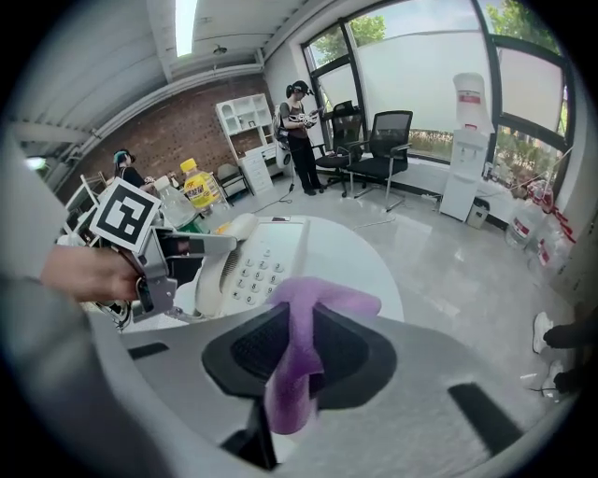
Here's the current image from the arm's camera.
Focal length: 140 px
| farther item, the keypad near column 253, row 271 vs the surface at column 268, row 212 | the surface at column 268, row 212 |
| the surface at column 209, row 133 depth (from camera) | 7 feet |
